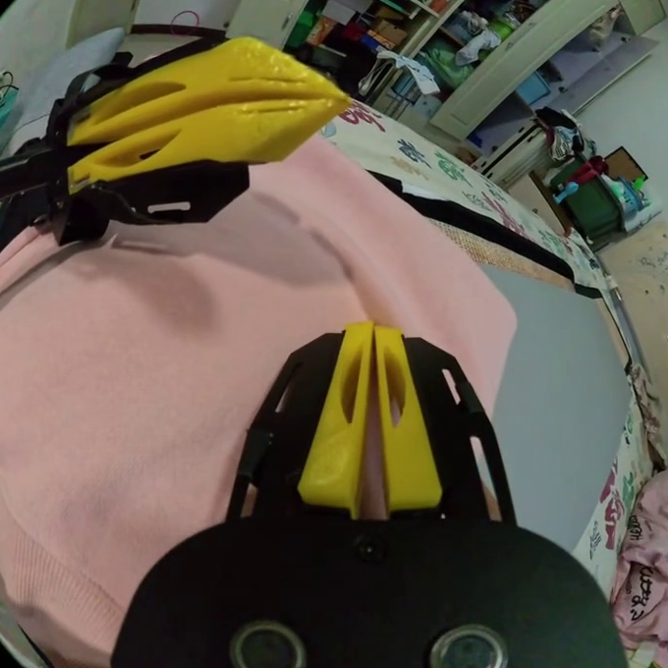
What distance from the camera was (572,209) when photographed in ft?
5.179

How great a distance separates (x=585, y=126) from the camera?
4.997 ft

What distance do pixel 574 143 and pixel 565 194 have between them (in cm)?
64.9

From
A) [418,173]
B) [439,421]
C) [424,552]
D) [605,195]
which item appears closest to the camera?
[424,552]

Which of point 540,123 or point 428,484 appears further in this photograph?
point 540,123

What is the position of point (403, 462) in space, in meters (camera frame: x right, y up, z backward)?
(0.017, -0.033, -0.065)

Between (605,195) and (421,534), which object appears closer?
(421,534)

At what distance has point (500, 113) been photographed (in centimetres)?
217.2

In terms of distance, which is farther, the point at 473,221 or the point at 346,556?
the point at 473,221

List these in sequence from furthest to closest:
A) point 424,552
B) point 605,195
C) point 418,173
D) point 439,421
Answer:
point 605,195 → point 418,173 → point 439,421 → point 424,552

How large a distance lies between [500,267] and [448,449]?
55.1cm

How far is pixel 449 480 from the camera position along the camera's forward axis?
59 mm

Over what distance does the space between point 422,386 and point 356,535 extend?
0.053 m

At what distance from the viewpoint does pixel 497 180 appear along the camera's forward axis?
6.812 ft

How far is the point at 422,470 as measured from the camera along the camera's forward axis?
6.3cm

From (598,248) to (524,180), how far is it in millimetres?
924

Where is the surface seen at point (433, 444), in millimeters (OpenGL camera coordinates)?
(27, -30, -68)

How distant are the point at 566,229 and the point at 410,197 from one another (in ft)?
6.067

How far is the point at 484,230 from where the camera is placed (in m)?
0.524

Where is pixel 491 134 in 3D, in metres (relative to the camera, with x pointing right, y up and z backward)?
(1.825, 2.464, -2.467)

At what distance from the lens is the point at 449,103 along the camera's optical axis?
2.021m

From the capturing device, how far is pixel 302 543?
4.6 centimetres

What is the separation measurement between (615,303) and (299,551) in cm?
265.5
